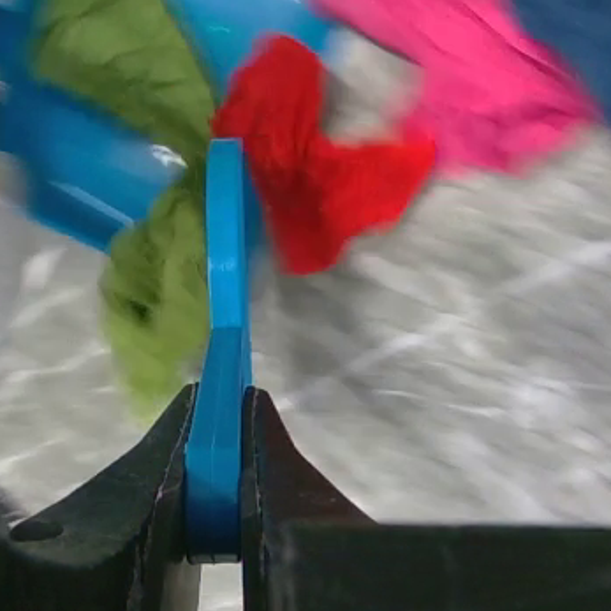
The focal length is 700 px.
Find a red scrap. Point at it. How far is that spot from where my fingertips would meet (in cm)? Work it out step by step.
Where the fingertips would meet: at (225, 402), depth ~ 14.9 cm
Red scrap: at (317, 162), depth ~ 23.5 cm
Ahead = object depth - fingertip depth = 23.5 - 14.9 = 8.6 cm
Right of the fingertips ~ 2.8 cm
Down from the fingertips ~ -7.0 cm
Straight-line distance = sqrt(ahead**2 + right**2 + down**2) = sqrt(8.6**2 + 2.8**2 + (-7.0)**2) = 11.4 cm
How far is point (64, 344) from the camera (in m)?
0.30
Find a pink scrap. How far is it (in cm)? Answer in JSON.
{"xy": [449, 41], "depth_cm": 21.8}
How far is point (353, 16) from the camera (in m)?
0.23
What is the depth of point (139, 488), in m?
0.09
